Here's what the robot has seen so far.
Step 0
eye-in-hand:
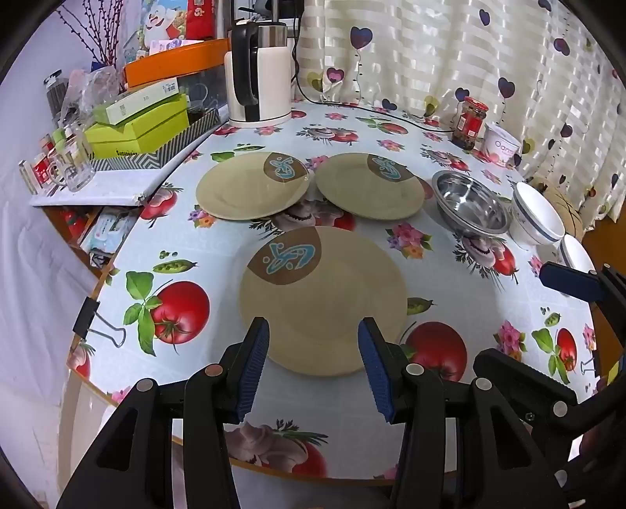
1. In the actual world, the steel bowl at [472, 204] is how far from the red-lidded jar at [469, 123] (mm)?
299 millimeters
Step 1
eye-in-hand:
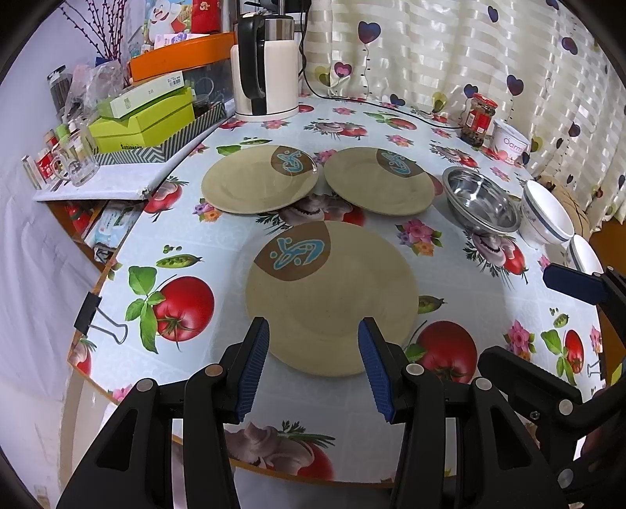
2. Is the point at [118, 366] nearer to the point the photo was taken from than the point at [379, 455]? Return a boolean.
false
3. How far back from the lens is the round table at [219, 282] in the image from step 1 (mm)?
213 millimeters
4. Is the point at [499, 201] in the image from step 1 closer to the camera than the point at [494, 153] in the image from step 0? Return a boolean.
true
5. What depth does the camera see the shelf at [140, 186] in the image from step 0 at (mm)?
321 millimeters
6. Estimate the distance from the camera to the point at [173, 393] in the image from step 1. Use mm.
68 millimeters
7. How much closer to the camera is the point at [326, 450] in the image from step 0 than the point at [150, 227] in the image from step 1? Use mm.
114 millimeters
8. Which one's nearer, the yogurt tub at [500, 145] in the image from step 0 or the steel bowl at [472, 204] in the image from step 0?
the steel bowl
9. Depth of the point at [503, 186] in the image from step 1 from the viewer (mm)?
344 millimeters
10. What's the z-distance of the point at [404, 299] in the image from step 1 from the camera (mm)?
195 millimeters
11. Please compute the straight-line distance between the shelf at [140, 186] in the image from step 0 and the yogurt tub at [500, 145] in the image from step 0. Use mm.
777 millimeters
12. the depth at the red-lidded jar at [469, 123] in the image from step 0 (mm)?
404 millimeters
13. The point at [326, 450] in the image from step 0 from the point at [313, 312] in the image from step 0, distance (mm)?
117 millimeters
